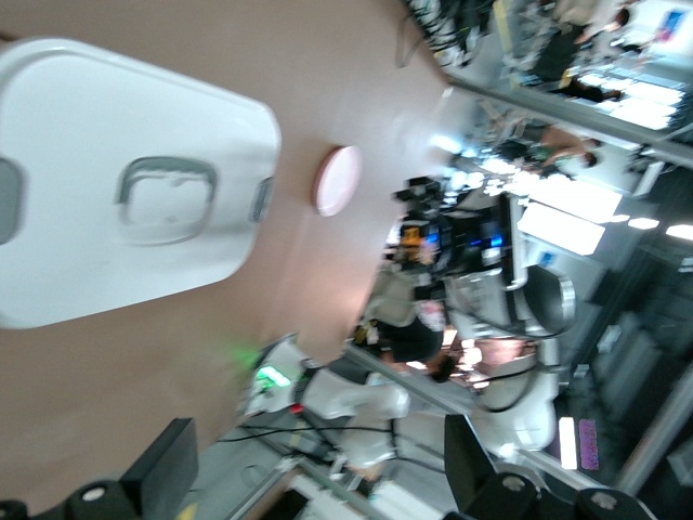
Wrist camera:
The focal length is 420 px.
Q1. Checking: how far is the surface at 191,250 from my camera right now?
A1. The surface at 191,250 sits about 50 centimeters away.

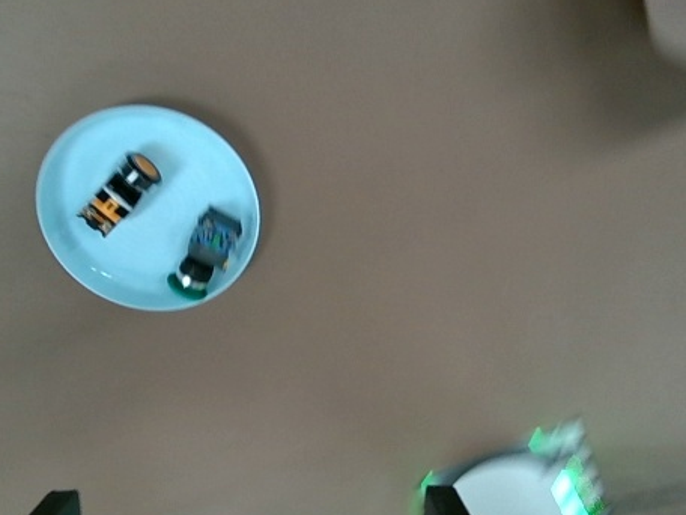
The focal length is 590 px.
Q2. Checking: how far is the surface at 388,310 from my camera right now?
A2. The surface at 388,310 sits about 58 centimeters away.

